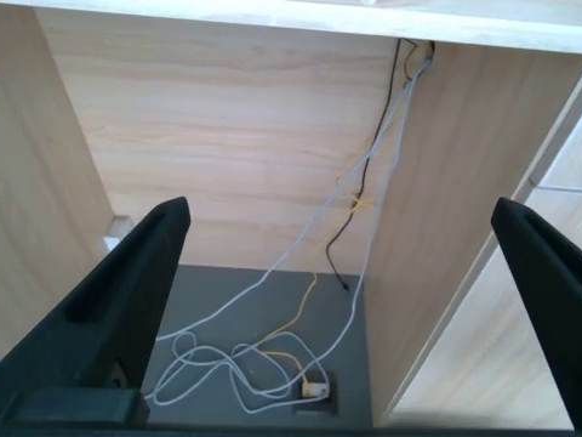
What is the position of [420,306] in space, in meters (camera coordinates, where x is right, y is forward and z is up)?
(0.237, 0.743, -0.163)

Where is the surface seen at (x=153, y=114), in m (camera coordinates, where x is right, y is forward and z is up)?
(-0.315, 0.980, 0.236)

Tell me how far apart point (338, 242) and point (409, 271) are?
1.355 ft

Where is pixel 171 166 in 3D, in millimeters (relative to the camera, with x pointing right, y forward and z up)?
(-304, 1087, 129)

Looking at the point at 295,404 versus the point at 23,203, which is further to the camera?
the point at 295,404

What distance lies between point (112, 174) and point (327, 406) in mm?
835

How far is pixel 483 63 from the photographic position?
559 mm

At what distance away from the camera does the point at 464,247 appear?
0.573 m

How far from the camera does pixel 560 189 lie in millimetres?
411

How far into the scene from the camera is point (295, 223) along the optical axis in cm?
119.7

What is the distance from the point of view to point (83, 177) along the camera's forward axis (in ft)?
3.431

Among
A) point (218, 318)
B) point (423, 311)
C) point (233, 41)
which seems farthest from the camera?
point (218, 318)

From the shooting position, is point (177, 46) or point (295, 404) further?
point (295, 404)

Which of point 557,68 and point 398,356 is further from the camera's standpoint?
point 398,356

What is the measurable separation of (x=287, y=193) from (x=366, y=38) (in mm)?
445

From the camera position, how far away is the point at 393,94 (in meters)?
0.875

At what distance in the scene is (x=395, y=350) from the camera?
88.9cm

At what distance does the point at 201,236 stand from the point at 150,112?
1.381ft

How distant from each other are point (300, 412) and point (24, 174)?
83.8 centimetres

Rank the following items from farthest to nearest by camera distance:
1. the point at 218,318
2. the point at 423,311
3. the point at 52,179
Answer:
the point at 218,318
the point at 52,179
the point at 423,311

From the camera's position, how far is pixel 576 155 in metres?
0.382

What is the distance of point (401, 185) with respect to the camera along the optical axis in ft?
3.011

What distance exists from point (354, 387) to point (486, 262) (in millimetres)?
734
